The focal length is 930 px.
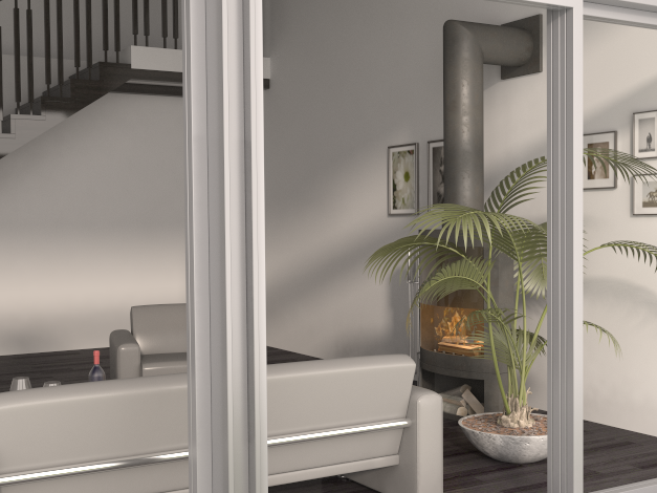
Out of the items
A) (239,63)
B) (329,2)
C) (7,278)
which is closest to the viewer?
(239,63)

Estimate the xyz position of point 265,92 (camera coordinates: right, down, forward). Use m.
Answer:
(-0.66, -1.60, 9.69)

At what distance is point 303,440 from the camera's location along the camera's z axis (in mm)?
3824

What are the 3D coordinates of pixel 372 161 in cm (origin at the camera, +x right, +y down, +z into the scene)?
(38, -74, 805)

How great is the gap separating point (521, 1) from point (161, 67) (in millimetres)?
5798

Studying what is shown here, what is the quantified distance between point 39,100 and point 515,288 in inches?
183

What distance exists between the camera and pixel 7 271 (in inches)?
362

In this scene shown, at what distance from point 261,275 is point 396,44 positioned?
16.3 ft

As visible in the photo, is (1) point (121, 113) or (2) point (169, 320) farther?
(1) point (121, 113)

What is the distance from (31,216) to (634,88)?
610 cm

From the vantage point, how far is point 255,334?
10.0 feet

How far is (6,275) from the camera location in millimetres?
9196

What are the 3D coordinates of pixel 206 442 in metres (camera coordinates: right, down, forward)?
(-0.41, 0.66, 3.11)

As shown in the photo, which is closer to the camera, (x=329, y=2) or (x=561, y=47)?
(x=561, y=47)

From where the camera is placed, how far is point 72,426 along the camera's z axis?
10.8ft

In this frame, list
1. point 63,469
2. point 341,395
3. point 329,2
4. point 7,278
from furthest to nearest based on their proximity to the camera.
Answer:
point 7,278 > point 329,2 > point 341,395 > point 63,469

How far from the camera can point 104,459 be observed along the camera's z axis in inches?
134

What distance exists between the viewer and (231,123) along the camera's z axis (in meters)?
3.05

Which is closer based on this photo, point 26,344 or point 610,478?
point 610,478

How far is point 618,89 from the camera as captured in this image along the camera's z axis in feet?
18.9

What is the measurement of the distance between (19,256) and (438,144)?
4539 mm

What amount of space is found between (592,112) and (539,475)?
242 centimetres

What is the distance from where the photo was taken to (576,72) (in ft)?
12.7
